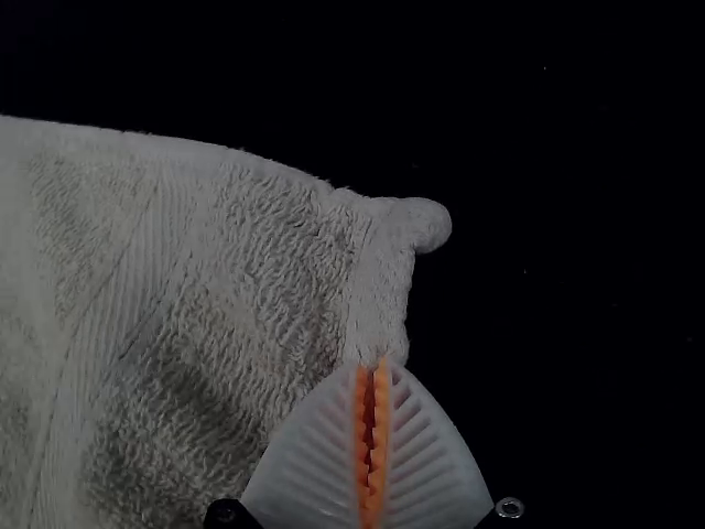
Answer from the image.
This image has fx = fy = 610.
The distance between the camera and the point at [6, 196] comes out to 152 millimetres.
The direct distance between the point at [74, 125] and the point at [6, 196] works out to 32 millimetres.
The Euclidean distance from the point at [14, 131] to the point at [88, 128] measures 40 millimetres.
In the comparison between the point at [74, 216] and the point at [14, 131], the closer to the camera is the point at [74, 216].
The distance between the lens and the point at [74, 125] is 165 millimetres.
